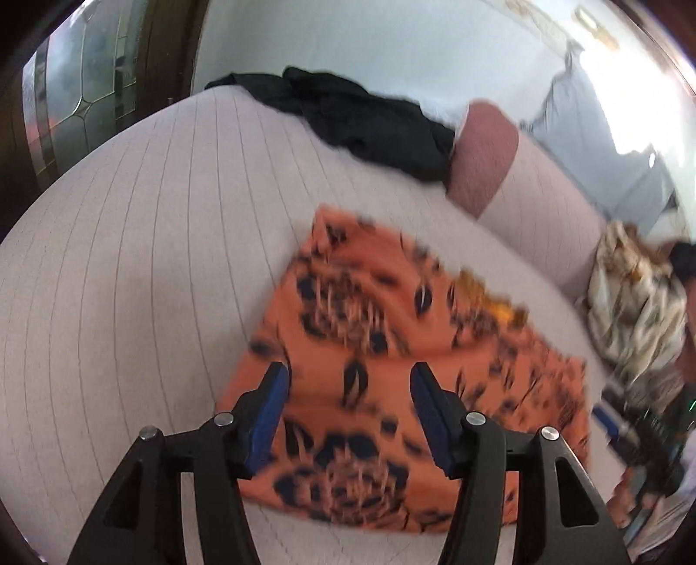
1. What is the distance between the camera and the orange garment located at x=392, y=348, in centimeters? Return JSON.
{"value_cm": 20.3}
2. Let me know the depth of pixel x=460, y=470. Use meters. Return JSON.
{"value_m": 0.061}
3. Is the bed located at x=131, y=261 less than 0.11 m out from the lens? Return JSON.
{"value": false}
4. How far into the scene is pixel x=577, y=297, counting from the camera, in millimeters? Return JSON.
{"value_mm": 526}
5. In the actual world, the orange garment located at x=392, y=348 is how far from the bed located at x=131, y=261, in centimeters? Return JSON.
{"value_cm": 23.1}
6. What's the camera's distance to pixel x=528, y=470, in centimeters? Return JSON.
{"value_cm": 5.5}
